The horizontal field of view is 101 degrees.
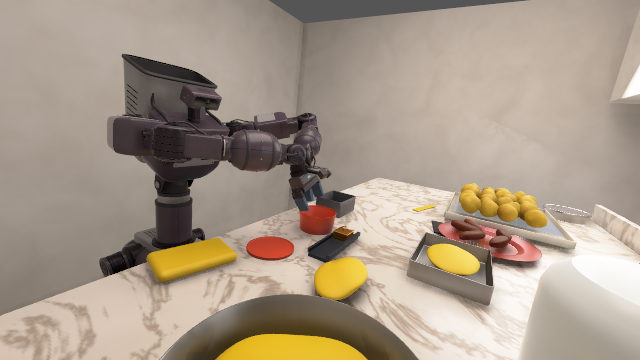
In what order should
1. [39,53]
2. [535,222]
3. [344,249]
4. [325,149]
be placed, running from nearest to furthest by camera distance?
1. [344,249]
2. [535,222]
3. [39,53]
4. [325,149]

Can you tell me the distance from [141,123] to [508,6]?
285.9 cm

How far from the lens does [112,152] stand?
5.917 ft

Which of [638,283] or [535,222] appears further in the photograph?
[535,222]

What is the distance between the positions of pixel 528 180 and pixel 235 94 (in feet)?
9.051

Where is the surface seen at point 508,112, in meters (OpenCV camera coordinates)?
(1.638, -0.587, 2.323)

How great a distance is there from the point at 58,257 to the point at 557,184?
367.1cm

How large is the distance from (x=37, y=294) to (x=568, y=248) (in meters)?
2.810

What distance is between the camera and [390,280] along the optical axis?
2.450ft

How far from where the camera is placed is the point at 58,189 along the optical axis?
160.4 cm

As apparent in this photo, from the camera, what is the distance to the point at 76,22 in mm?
1527

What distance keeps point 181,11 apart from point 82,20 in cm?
66.0

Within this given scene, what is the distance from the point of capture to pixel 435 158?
2669mm

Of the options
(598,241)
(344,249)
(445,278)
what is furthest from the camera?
(598,241)

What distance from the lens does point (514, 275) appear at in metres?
0.853

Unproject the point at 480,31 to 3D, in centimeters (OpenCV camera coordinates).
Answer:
(141.2, -130.7, 235.1)

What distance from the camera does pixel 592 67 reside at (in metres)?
2.026

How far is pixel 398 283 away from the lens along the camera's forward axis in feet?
2.416

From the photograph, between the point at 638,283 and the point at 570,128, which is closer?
the point at 638,283

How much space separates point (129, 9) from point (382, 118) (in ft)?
7.466

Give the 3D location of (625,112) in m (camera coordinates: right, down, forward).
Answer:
(2.250, -0.497, 1.968)

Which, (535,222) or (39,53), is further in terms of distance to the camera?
(39,53)

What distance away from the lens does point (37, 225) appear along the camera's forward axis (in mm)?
1556
